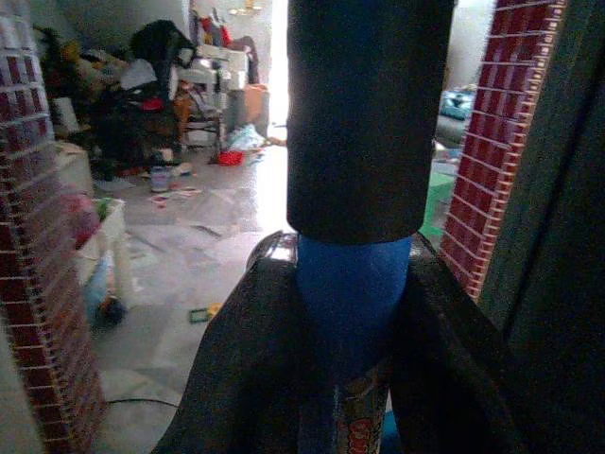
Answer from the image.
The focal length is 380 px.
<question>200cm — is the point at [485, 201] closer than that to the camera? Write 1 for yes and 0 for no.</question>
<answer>1</answer>
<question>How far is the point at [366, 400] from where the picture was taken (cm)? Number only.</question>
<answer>7.8</answer>
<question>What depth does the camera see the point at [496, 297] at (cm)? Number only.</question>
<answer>83.8</answer>
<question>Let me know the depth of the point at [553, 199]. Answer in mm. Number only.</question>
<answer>741</answer>
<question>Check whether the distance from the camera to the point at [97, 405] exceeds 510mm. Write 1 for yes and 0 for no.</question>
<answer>1</answer>
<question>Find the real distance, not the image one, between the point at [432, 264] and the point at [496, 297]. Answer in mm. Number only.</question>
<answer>875</answer>
